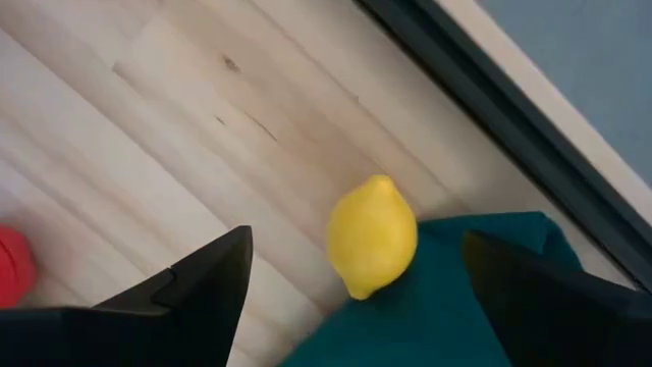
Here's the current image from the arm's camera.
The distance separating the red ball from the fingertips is 178 mm.
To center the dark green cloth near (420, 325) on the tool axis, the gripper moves 34 mm to the right and 58 mm down.
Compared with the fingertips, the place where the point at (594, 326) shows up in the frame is lower.
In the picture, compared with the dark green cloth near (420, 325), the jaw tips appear higher.
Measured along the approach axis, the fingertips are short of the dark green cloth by 25 mm.
